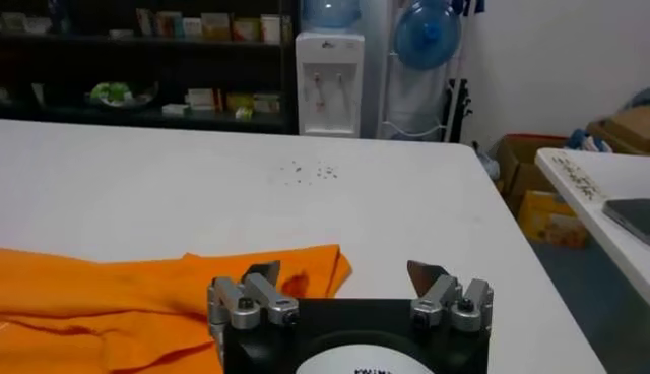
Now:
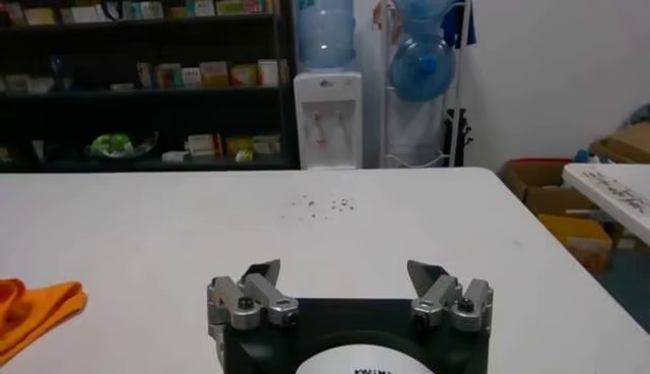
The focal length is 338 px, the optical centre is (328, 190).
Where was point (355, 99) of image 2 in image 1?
[357, 63]
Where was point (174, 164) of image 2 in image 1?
[173, 117]
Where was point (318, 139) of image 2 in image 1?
[317, 102]
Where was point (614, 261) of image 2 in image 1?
[590, 240]
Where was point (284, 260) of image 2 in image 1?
[268, 220]
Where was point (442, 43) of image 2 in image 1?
[449, 10]
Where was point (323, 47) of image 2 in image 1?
[328, 6]
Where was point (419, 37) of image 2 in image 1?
[427, 2]
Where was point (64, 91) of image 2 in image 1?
[62, 34]
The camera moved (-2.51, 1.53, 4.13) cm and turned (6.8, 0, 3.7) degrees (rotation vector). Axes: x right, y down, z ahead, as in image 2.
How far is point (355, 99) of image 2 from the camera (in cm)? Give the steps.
Same point in image 1: (357, 63)
Lens distortion: small
With the camera's turn undone = (357, 63) rotated by (-6.8, 0, -3.7) degrees = (349, 105)
Parallax in x = 349 - 355 = -6 px, too small to triangulate
Depth by eye ≈ 145.9 cm
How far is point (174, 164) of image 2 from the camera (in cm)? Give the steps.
Same point in image 1: (173, 117)
Lens distortion: small
With the camera's turn undone = (173, 117) rotated by (-6.8, 0, -3.7) degrees = (173, 168)
Parallax in y = 168 - 164 = 4 px, too small to triangulate
Depth by eye ≈ 176.1 cm
